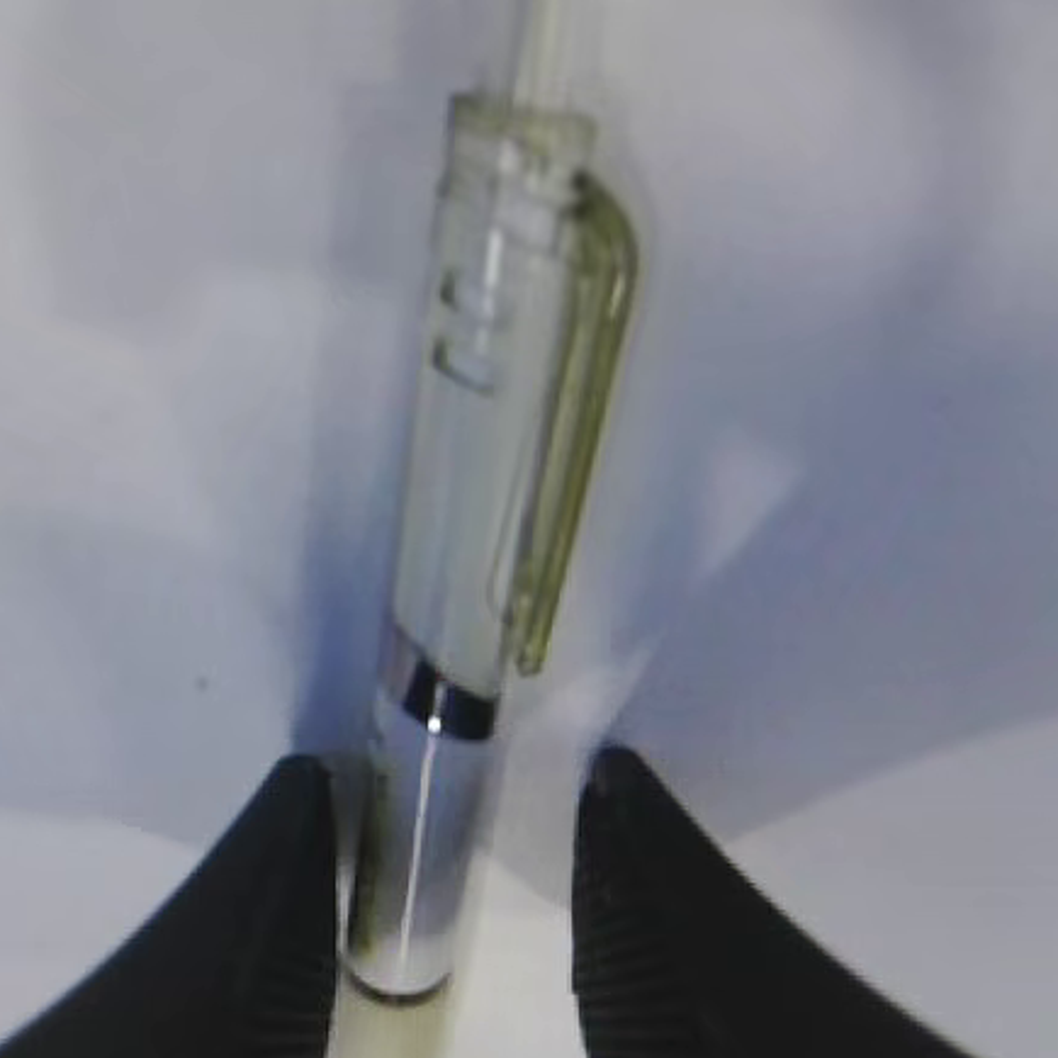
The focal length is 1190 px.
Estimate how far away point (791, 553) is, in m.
0.10
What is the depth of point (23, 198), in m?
0.10
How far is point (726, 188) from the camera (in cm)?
9.1
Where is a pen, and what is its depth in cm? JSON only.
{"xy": [533, 242], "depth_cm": 8.6}
